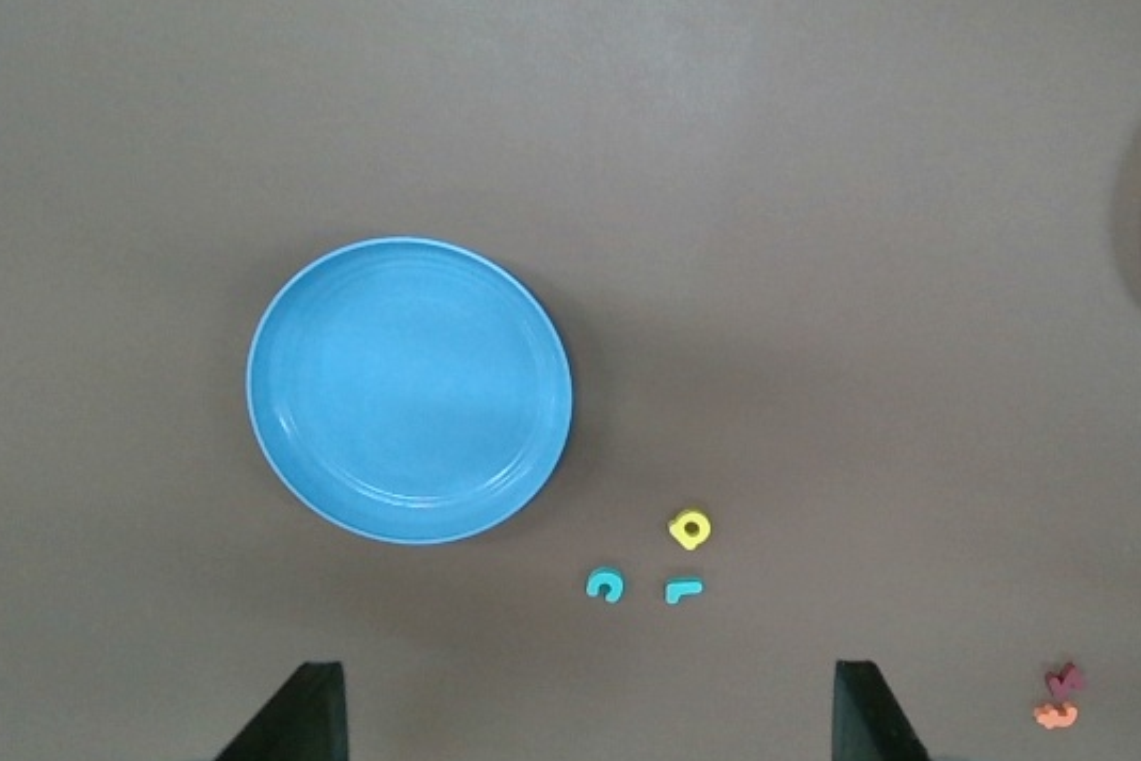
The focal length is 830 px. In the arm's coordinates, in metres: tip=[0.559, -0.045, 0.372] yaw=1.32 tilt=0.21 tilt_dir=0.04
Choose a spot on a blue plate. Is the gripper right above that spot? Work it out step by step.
Blue plate: pixel (408, 367)
Spot straight below the gripper: (590, 297)
Gap right in the image ≈ -0.117 m
Gap up in the image ≈ -0.039 m
Image right, in the arm's axes = (cos(yaw), sin(yaw)) = (cos(1.32), sin(1.32)) = (0.248, 0.969)
Image up, in the arm's axes = (-sin(yaw), cos(yaw)) = (-0.969, 0.248)
Move = gap right × image right + gap up × image up = -0.117 × (0.248, 0.969) + (-0.039) × (-0.969, 0.248) = (0.009, -0.123) m
New position = tip + move = (0.559, -0.045) + (0.009, -0.123) = (0.568, -0.168) m
Distance to move = √(0.009² + (-0.123)²) = 0.123 m
Lined up (within 0.02 m)? 0.123 ≥ 0.02, so no
